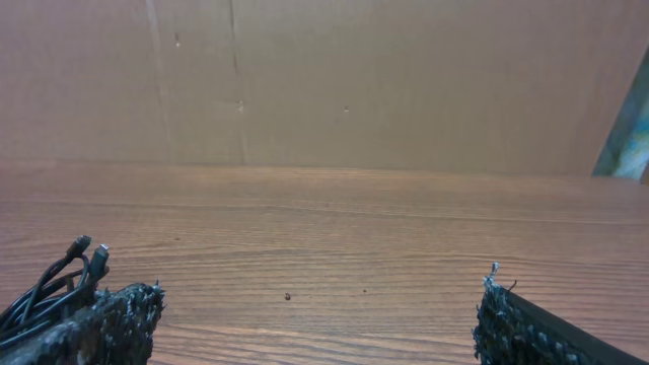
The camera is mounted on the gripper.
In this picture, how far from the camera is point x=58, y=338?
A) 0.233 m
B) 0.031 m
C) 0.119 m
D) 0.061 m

D

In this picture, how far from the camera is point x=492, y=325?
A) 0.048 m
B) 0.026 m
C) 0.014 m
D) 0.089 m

D

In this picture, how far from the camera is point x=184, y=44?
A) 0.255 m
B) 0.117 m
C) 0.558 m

C

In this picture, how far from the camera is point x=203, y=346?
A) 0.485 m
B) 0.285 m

B

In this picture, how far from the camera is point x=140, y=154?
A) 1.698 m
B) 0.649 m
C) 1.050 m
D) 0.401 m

B

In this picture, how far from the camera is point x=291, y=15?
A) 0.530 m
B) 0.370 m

A

